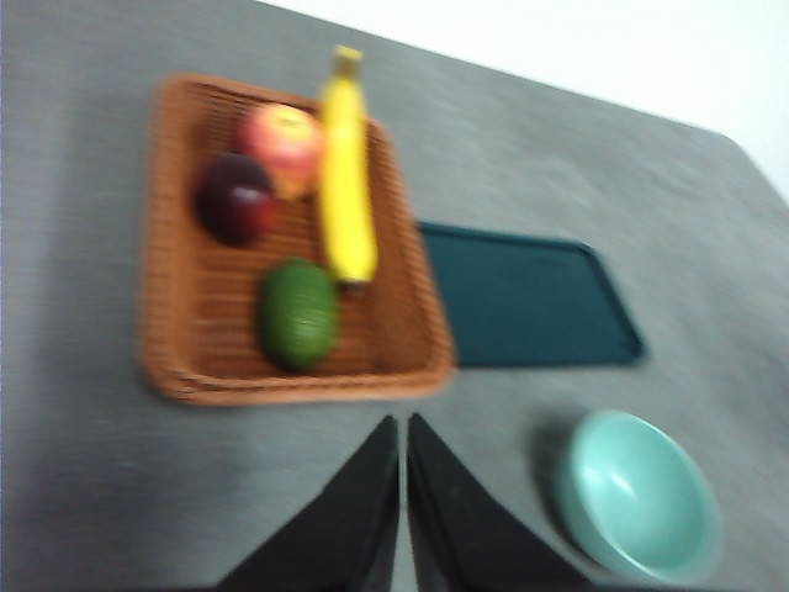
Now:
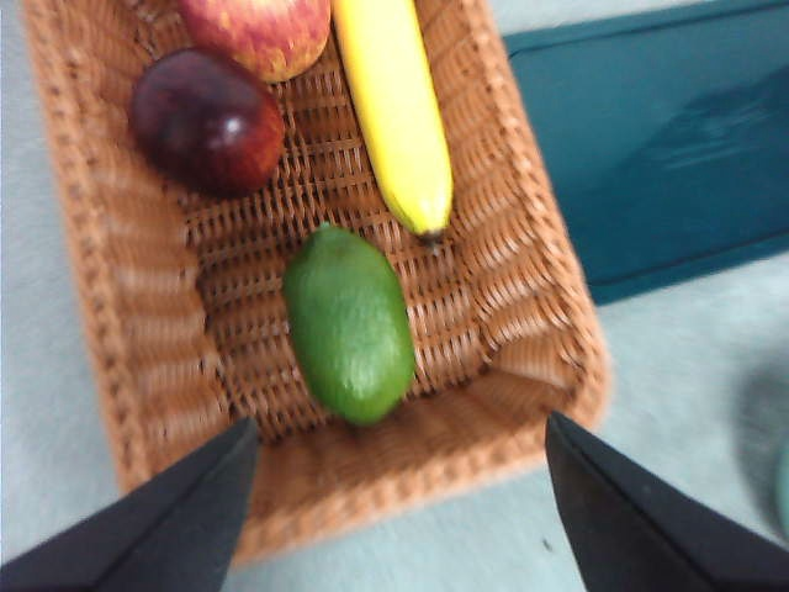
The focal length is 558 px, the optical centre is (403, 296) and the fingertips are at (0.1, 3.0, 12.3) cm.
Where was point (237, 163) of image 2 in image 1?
[247, 217]
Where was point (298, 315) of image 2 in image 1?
[270, 295]
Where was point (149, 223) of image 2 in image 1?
[188, 238]
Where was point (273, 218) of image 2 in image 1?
[255, 266]
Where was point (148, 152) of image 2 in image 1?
[196, 204]
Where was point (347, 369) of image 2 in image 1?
[293, 326]
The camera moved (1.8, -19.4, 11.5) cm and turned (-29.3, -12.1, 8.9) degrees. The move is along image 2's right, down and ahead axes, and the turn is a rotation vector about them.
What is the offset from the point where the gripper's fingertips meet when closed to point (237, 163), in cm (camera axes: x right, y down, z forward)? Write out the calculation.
In image 1: (247, 217)
Lens distortion: small
With the camera's turn undone = (247, 217) rotated by (29.3, 12.1, -8.9) degrees = (313, -94)
Disparity in y = -94 - 163 = -257 px
Pixels from centre = -94 - 296 = -390 px
Depth = (focal length * move down - pixels from centre * move ahead) / disparity = (558 * (-19.4) - (-390) * 11.5) / (-257) = (-10825.2 - (-4485)) / (-257) = -6340.2 / (-257) = 24.7 cm
Right of the camera = (x - centre x) * depth / focal length = (237 - 403) * 24.7 / 558 = -7.3 cm
Down from the camera = (y - centre y) * depth / focal length = (163 - 296) * 24.7 / 558 = -5.9 cm
From the fingertips = (right, down, depth) - fingertips = (-7.3, -5.9, 24.7) - (0.1, 3.0, 12.3) = (-7.4, -8.9, 12.4) cm
Would the fingertips close on that exact spot? no
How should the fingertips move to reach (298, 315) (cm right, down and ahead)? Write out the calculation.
In image 1: (270, 295)
Lens distortion: small
With the camera's turn undone = (270, 295) rotated by (29.3, 12.1, -8.9) degrees = (360, 2)
Disparity in y = 2 - 315 = -313 px
Pixels from centre = 2 - 296 = -294 px
Depth = (focal length * move down - pixels from centre * move ahead) / disparity = (558 * (-19.4) - (-294) * 11.5) / (-313) = (-10825.2 - (-3381)) / (-313) = -7444.2 / (-313) = 23.8 cm
Right of the camera = (x - centre x) * depth / focal length = (298 - 403) * 23.8 / 558 = -4.5 cm
Down from the camera = (y - centre y) * depth / focal length = (315 - 296) * 23.8 / 558 = 0.8 cm
From the fingertips = (right, down, depth) - fingertips = (-4.5, 0.8, 23.8) - (0.1, 3.0, 12.3) = (-4.6, -2.2, 11.5) cm
Would the fingertips close on that exact spot? no
